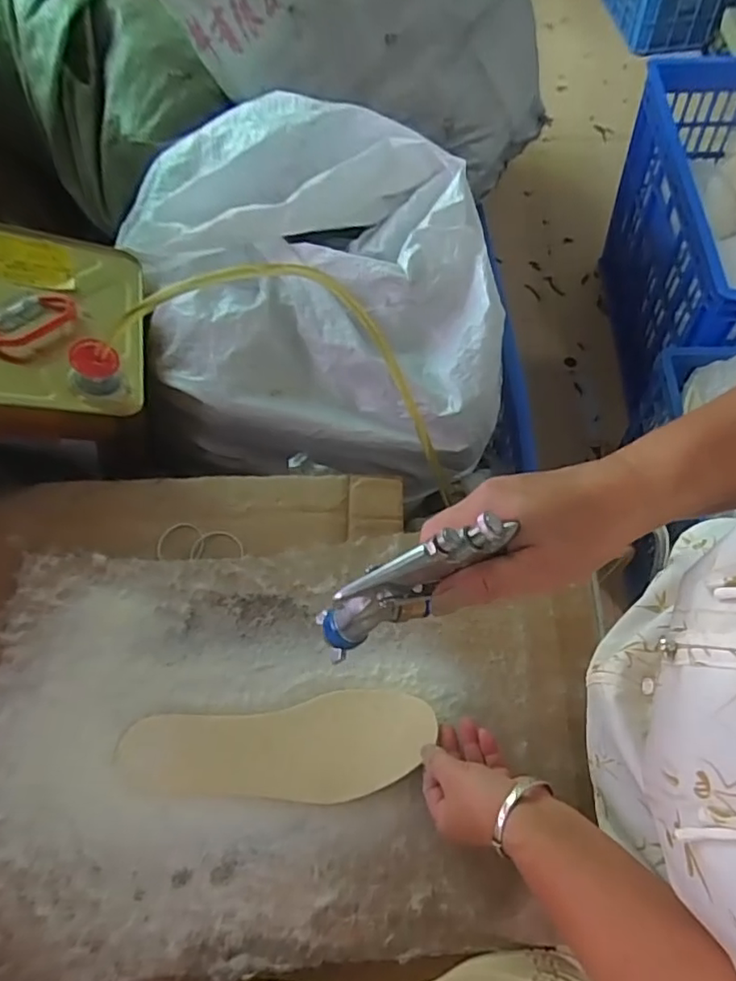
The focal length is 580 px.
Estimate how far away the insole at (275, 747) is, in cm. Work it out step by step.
Edges: (122, 773), (438, 728)
Physical size ≈ 27.9 cm
Size in pixels = √((438 - 122)² + (773 - 728)²) = 319 px
Depth = focal length × physical size / size in pixels = 580 × 27.9 / 319 = 50.7 cm
